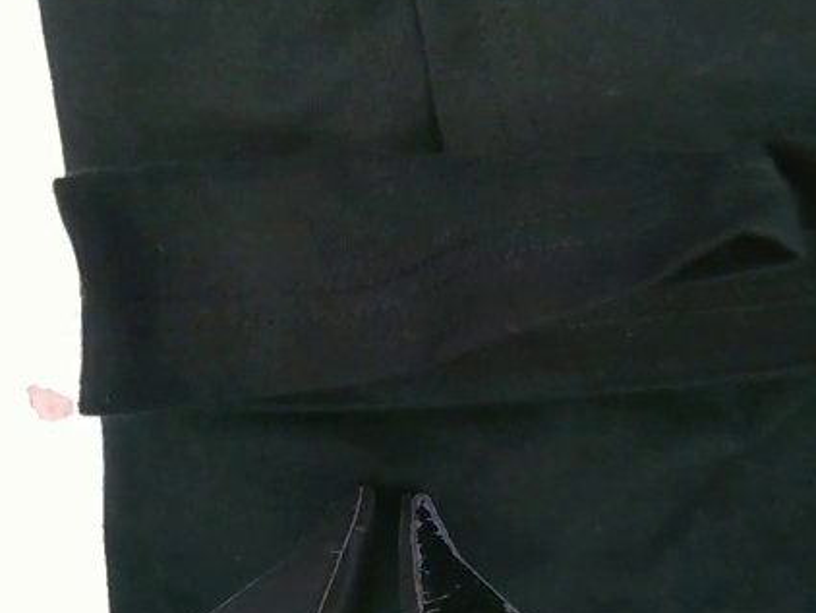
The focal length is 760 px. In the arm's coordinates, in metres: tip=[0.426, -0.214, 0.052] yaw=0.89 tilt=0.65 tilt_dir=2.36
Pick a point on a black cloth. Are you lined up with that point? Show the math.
Black cloth: at (606, 231)
Where the gripper would land if lowered vertically: (384, 483)
Offset right in the image: about 0.040 m
Offset up in the image: about 0.053 m
Image right, in the arm's axes = (cos(yaw), sin(yaw)) = (cos(0.89), sin(0.89)) = (0.629, 0.777)
Image up, in the arm's axes = (-sin(yaw), cos(yaw)) = (-0.777, 0.629)
Move = offset right * image right + offset up * image up = 0.040 * (0.629, 0.777) + 0.053 * (-0.777, 0.629) = (-0.016, 0.064) m
Goal = tip + move = (0.426, -0.214) + (-0.016, 0.064) = (0.410, -0.150) m
Distance to move = sqrt((-0.016)^2 + 0.064^2) = 0.066 m
Lined up (within 0.02 m)? 0.066 >= 0.02, so no
